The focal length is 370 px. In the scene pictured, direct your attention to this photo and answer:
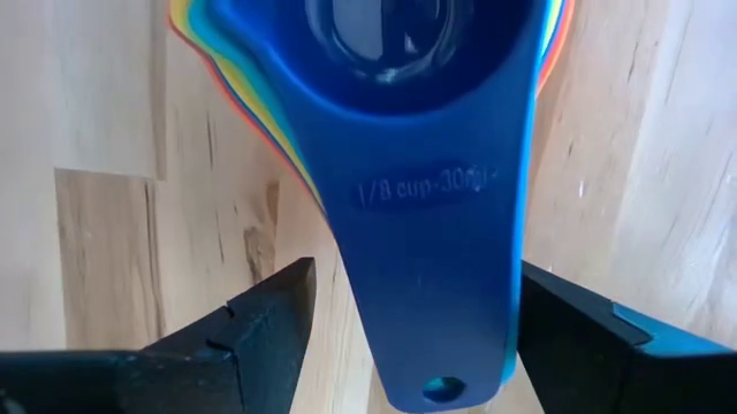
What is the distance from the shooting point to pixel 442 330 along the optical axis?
0.090m

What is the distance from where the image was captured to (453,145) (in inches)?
2.73

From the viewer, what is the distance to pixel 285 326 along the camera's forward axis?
0.258 ft

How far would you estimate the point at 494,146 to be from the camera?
0.070 metres

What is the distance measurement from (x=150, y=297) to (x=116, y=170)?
53mm

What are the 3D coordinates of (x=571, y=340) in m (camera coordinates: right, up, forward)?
(0.038, -0.026, 0.073)

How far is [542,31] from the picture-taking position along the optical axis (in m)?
0.061

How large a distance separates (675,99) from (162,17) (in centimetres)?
18.9

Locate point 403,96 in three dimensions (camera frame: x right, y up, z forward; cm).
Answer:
(0.5, 2.1, 7.0)

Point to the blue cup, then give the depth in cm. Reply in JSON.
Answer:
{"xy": [425, 69], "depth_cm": 7.0}

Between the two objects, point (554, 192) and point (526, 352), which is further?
point (554, 192)

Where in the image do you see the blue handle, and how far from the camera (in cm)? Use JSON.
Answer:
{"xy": [433, 286], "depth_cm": 8.4}

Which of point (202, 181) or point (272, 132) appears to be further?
point (202, 181)

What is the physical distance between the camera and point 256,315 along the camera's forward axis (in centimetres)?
6.9

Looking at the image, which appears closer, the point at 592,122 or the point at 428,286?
the point at 428,286

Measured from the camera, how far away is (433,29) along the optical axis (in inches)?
2.72

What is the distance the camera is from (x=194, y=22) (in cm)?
6.8

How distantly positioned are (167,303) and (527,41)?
0.529 feet
